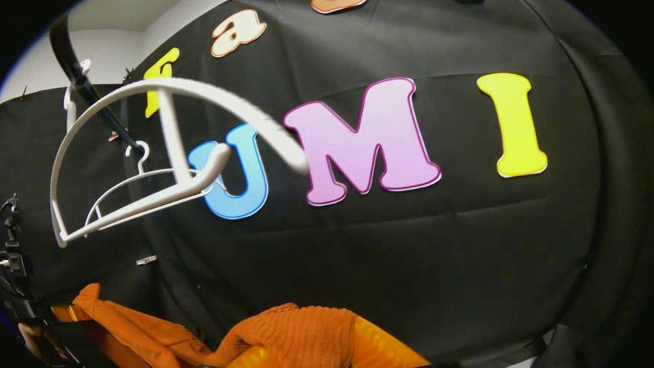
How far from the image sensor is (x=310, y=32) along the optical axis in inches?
21.46

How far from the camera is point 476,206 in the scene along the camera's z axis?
45.5 cm

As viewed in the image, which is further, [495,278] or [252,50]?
[252,50]

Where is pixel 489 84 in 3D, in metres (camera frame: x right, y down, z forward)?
(0.372, -0.271, 0.402)

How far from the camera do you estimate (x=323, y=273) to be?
2.046ft

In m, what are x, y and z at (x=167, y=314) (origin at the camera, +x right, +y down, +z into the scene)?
(-0.802, 0.713, 0.802)

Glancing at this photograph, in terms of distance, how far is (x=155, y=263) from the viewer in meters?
0.847

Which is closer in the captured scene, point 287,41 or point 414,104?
point 414,104

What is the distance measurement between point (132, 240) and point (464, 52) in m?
1.435

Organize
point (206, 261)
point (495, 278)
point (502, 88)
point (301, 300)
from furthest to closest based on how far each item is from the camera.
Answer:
1. point (206, 261)
2. point (301, 300)
3. point (495, 278)
4. point (502, 88)

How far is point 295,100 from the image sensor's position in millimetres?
579

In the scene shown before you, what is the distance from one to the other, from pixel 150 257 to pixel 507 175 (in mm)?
1350

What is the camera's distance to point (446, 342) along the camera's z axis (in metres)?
0.522

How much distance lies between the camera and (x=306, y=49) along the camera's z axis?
21.83 inches

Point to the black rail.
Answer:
(85, 91)

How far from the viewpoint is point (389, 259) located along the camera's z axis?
21.77 inches

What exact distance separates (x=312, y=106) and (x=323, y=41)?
0.754 feet

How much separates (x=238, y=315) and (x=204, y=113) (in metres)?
0.899
